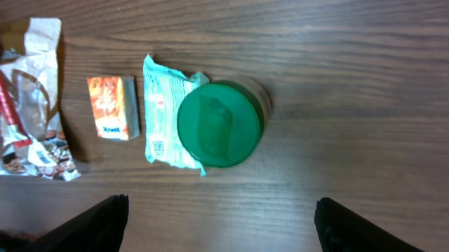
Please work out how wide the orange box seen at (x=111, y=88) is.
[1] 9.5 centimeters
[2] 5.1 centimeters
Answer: 2
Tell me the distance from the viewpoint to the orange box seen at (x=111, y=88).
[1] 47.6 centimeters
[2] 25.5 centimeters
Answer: 2
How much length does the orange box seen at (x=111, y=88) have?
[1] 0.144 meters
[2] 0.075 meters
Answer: 2
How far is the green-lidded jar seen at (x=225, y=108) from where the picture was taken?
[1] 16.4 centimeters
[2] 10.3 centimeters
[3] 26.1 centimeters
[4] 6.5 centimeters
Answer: 1
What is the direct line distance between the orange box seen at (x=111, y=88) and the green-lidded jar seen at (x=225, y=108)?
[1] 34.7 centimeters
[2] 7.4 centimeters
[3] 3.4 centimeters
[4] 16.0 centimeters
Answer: 4
